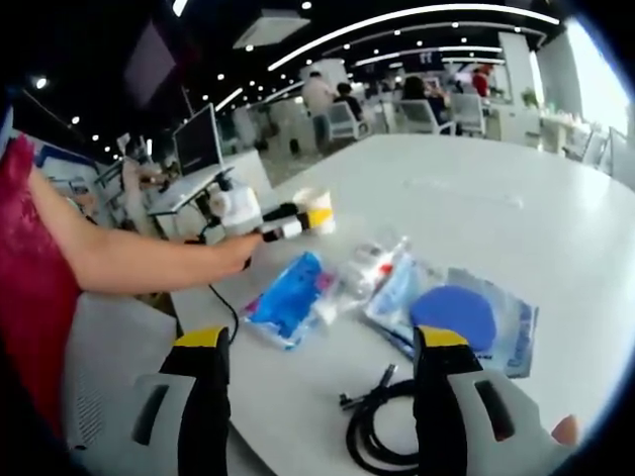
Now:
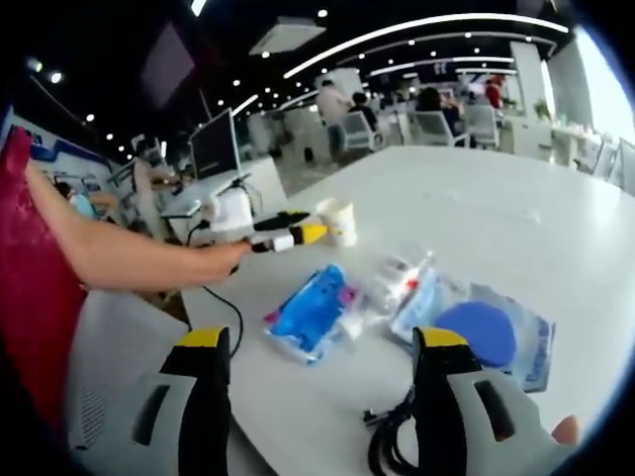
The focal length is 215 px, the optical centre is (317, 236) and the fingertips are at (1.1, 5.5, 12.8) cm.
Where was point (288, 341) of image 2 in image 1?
[267, 327]
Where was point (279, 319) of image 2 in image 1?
[258, 307]
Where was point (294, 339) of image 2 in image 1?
[273, 326]
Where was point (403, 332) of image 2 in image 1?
[378, 317]
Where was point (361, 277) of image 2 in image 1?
[337, 263]
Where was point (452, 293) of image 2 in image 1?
[428, 277]
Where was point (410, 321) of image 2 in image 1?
[385, 306]
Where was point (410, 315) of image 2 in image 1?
[384, 300]
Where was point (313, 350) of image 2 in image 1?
[292, 336]
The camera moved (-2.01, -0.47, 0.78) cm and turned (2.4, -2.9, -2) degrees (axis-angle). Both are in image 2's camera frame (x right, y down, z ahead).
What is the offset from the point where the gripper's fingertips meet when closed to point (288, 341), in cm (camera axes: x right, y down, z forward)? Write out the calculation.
Match in image 1: (267, 327)
Lens distortion: too large to triangulate
Estimated depth ~ 23.8 cm
Right of the camera ~ -3.5 cm
Down from the camera ~ 12.7 cm
From the fingertips = (right, down, depth) - fingertips = (-3.5, 12.7, 23.8) - (1.1, 5.5, 12.8) = (-4.6, 7.2, 11.0) cm
Between the fingers? no
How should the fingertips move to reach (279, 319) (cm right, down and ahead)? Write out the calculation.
Match in image 1: (258, 307)
Lens distortion: too large to triangulate
Estimated depth ~ 25.1 cm
Right of the camera ~ -4.8 cm
Down from the camera ~ 10.4 cm
From the fingertips = (right, down, depth) - fingertips = (-4.8, 10.4, 25.1) - (1.1, 5.5, 12.8) = (-5.9, 4.9, 12.3) cm
Between the fingers? no
